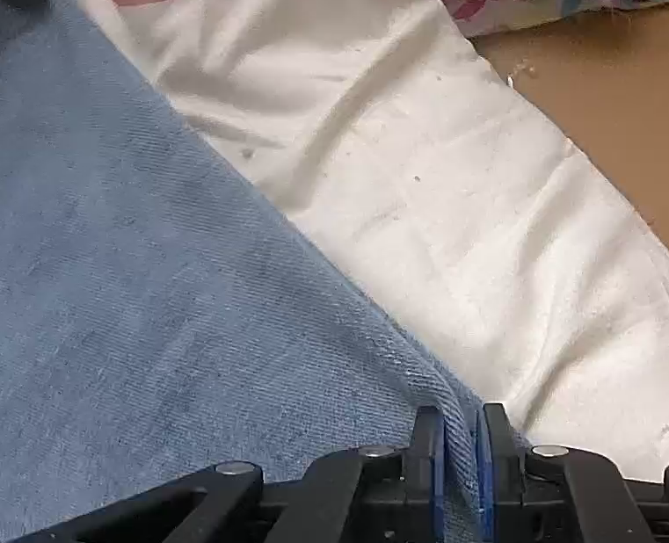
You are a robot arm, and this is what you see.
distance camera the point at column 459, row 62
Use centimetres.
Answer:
20.7 centimetres
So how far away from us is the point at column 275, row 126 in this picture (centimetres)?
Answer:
20.4 centimetres
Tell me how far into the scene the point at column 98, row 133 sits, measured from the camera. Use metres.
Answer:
0.213 metres
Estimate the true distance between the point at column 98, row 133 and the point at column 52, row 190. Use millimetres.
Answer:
25 millimetres
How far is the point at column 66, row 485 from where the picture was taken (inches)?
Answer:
6.6 inches
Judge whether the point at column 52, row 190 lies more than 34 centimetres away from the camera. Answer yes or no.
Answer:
No
